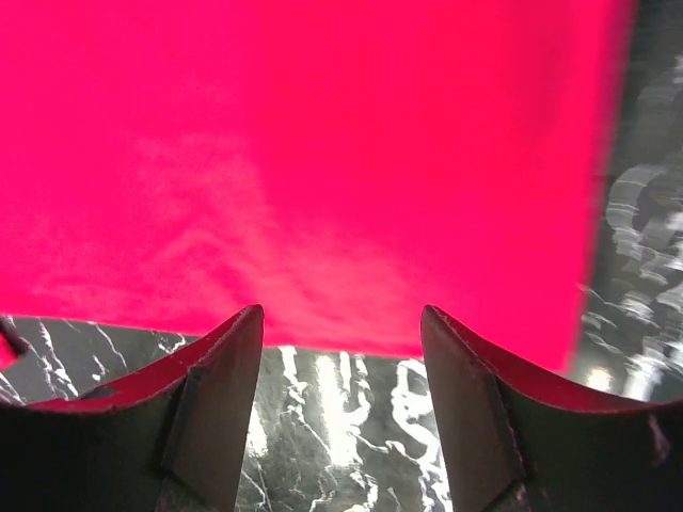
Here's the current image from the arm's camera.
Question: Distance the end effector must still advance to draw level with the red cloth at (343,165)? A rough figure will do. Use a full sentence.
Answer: The approach depth from the fingertips to the red cloth at (343,165) is about 74 mm.

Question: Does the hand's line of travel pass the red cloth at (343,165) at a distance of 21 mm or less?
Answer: Yes.

